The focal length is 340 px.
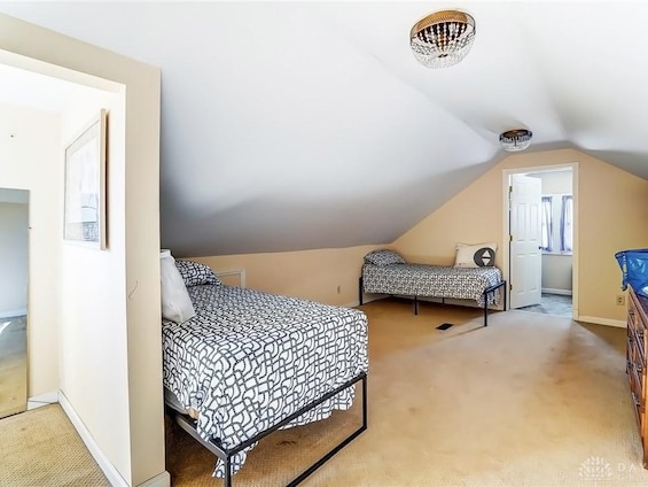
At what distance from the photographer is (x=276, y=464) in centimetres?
178

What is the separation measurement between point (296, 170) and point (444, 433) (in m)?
2.08

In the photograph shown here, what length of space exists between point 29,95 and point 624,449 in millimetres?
3983

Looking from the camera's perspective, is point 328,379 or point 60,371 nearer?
point 328,379

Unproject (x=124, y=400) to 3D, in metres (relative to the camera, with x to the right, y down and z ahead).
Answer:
(-0.89, 0.70, 1.56)

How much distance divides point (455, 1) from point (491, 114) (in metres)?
1.66

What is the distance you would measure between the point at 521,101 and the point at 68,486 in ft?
11.6

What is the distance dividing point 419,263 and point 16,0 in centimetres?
520

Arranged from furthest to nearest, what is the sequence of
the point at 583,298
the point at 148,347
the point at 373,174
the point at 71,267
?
the point at 583,298 → the point at 373,174 → the point at 71,267 → the point at 148,347

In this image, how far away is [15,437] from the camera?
2.11 m

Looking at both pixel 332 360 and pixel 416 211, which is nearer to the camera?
pixel 332 360

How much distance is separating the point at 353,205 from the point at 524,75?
6.87ft

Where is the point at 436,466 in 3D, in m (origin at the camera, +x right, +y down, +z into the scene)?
(0.57, 1.12, 1.70)

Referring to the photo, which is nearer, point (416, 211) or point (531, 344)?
point (531, 344)

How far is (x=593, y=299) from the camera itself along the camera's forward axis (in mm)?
4082

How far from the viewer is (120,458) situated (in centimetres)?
163

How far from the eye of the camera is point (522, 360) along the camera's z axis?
3011 mm

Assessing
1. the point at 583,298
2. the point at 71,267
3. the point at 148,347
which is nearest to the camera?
the point at 148,347

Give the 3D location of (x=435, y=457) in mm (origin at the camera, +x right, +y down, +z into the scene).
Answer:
(585, 1120, 1768)

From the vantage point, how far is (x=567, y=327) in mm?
3892

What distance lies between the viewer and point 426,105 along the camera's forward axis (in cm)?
271

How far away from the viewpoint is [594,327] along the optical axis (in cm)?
387

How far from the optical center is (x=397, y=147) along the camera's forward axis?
3.13m
